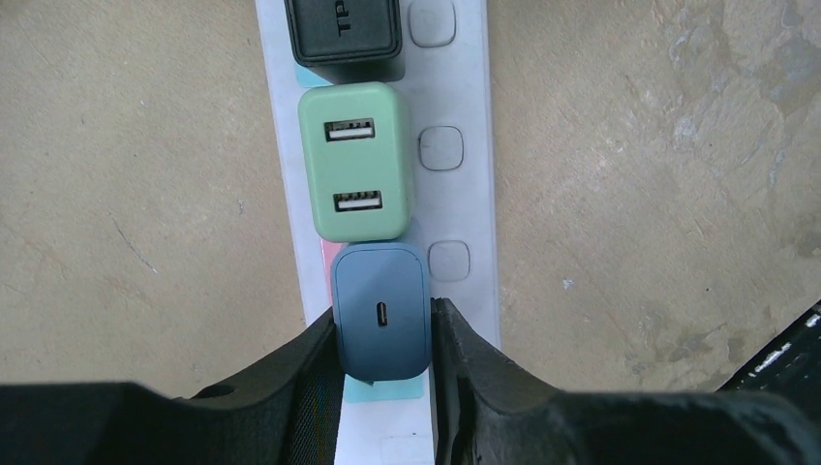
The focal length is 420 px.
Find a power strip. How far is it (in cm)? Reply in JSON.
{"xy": [385, 426], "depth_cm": 18.3}
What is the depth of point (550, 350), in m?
0.202
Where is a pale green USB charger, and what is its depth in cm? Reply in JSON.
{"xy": [354, 118], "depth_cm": 11.1}
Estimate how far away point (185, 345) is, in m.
0.208
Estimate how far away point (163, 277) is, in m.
0.199
